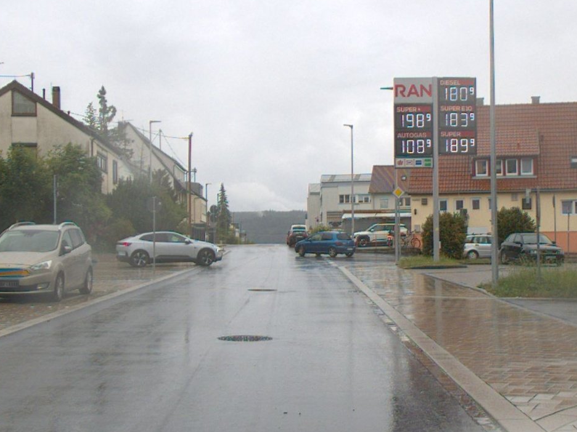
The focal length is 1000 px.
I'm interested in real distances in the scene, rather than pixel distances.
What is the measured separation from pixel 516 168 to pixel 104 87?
31.9 metres

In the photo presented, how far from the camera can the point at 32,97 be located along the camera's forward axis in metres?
59.0

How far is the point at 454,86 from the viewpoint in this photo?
41145mm

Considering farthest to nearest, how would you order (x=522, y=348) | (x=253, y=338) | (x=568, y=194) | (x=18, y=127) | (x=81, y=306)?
1. (x=568, y=194)
2. (x=18, y=127)
3. (x=81, y=306)
4. (x=253, y=338)
5. (x=522, y=348)

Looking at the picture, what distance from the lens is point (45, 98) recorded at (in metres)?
59.3

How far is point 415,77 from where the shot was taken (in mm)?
41180

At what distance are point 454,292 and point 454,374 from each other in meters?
13.0

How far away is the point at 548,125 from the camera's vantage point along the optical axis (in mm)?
66562

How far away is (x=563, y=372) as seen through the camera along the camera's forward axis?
419 inches

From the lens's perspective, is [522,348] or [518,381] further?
[522,348]

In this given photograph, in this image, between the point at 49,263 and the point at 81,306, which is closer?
the point at 81,306

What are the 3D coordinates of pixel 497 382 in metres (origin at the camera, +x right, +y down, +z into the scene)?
(2.16, 1.65, 10.21)

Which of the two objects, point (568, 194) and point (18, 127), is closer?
point (18, 127)

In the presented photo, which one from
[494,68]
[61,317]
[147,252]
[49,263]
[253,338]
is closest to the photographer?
[253,338]

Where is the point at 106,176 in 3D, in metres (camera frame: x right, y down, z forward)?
(-11.94, -2.44, 66.07)

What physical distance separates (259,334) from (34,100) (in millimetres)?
46987

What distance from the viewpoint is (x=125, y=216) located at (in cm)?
5996

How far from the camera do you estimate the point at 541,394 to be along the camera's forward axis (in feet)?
30.4

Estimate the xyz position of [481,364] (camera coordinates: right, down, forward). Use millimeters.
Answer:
(2265, 1656, 11584)

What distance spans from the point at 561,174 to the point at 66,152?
102 feet

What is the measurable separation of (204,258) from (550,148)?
2960cm

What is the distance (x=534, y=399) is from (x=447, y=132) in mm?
32770

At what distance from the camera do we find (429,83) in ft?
135
